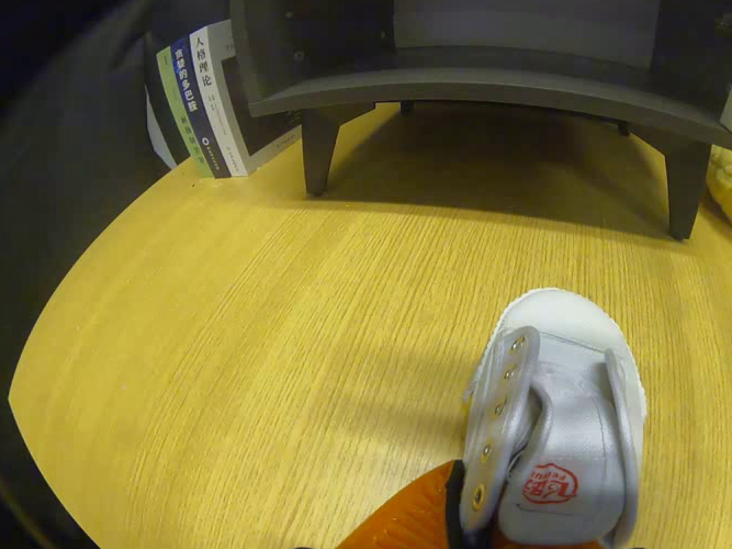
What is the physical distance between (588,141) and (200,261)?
463 mm

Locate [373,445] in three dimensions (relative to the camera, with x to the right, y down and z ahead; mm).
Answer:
(-1, 97, 163)

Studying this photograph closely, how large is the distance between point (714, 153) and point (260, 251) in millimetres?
453

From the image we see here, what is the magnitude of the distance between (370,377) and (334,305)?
0.067 metres

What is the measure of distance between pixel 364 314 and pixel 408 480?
119mm

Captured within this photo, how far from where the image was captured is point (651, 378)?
5.58 inches

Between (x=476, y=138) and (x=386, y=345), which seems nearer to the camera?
(x=386, y=345)

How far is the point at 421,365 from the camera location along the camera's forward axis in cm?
19.1

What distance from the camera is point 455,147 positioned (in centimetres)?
37.7

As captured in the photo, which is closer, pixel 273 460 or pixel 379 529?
pixel 379 529

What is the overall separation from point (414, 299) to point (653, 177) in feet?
1.033

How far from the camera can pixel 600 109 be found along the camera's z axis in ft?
0.517

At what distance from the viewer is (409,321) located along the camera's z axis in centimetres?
21.7

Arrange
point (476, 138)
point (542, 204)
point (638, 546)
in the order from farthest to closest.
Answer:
point (476, 138) → point (542, 204) → point (638, 546)

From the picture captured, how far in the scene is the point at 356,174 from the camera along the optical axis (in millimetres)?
369

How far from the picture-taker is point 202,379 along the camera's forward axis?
0.223 meters

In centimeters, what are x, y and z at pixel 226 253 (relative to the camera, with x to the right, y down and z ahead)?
(-13.2, -2.6, 32.0)

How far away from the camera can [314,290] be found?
0.257 meters

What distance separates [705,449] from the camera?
99mm

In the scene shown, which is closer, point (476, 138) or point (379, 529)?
point (379, 529)

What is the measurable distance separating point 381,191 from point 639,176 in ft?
0.896

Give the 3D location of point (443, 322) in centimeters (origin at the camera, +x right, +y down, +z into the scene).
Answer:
(4.6, 3.3, 21.0)

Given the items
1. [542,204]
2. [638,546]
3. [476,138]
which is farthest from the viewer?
[476,138]
